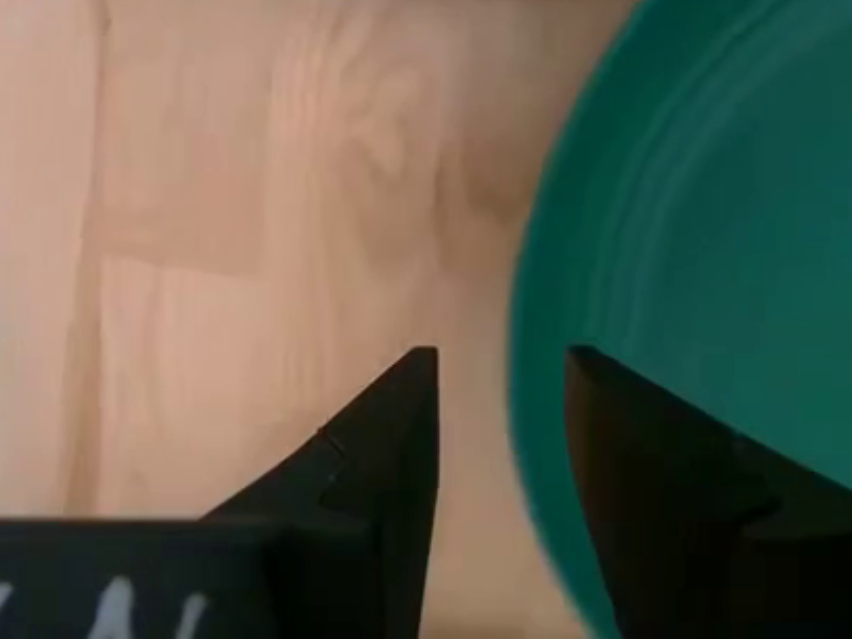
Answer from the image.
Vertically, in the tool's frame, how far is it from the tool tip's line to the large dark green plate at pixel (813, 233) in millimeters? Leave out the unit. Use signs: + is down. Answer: -6
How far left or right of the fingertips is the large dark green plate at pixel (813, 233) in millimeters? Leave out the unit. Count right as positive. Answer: 83
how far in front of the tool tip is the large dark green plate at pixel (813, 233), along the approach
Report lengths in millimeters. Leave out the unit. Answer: 64
